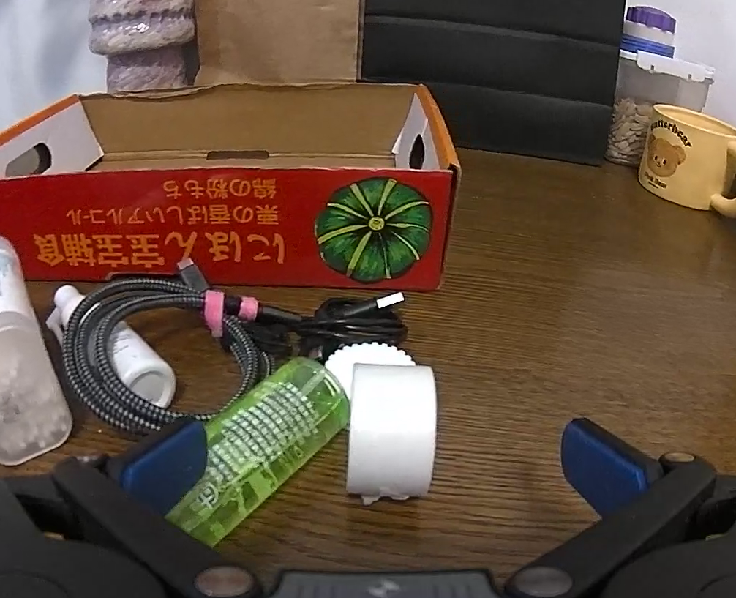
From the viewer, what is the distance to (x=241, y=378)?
0.24 metres

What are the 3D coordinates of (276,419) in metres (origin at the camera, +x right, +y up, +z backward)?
(-0.031, -0.040, -0.178)

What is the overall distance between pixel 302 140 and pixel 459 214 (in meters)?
0.18

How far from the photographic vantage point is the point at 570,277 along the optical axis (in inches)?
12.76

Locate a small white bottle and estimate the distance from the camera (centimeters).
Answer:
(137, 359), 20.1 centimeters

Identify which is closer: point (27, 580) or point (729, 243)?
point (27, 580)

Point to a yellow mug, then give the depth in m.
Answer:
[689,168], 0.425 m

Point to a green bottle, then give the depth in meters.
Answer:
[268,450], 0.171 meters

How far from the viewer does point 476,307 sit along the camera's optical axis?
291mm

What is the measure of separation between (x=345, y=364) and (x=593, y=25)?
1.439ft

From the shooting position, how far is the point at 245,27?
56.6 cm

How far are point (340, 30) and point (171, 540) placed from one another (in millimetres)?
582

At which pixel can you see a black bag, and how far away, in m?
[495, 0], 0.461 m

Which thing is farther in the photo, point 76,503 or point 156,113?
point 156,113

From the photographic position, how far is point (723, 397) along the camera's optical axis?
0.23 meters

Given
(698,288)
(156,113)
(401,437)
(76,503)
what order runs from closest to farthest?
1. (76,503)
2. (401,437)
3. (698,288)
4. (156,113)

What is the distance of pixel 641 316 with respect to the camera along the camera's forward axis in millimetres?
290

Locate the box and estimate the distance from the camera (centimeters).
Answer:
(195,234), 28.2 centimeters

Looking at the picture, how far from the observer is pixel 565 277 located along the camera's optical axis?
324 millimetres

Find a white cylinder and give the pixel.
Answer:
(393, 443)

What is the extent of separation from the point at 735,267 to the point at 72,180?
453 millimetres

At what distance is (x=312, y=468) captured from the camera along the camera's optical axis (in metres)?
0.20

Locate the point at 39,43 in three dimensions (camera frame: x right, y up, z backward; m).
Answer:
(-0.529, 0.404, -0.682)
